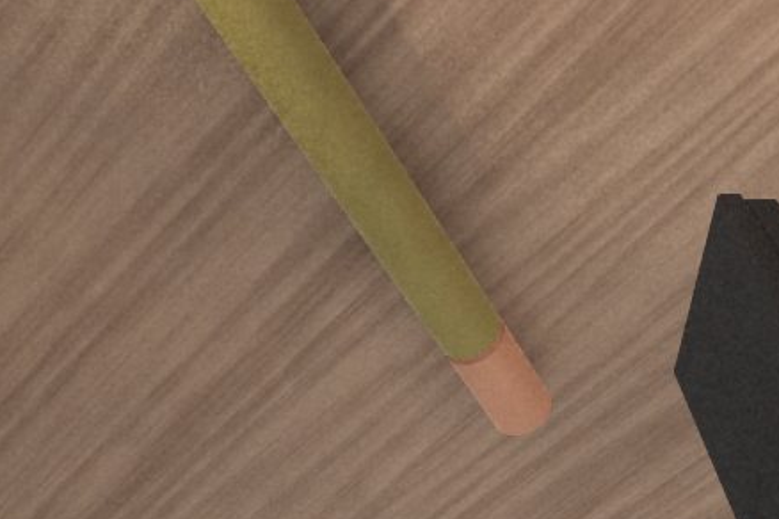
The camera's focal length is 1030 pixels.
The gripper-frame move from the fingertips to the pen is 0.006 m right, 0.010 m up and 0.023 m forward.
